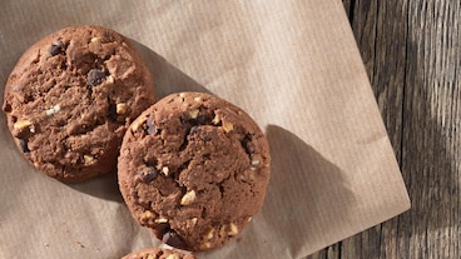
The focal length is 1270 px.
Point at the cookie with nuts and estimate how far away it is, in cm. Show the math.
Position in the image: (75, 100)
Opposite edges: (38, 168), (115, 31)
Size in pixels = √((115 − 38)² + (168 − 31)²) = 157 px
Real size ≈ 6.7 cm
Depth = focal length × real size ÷ size in pixels = 1270 × 6.7 ÷ 157 = 54.2 cm
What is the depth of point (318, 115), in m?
0.556
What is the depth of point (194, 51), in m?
0.556
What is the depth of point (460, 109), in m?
0.572
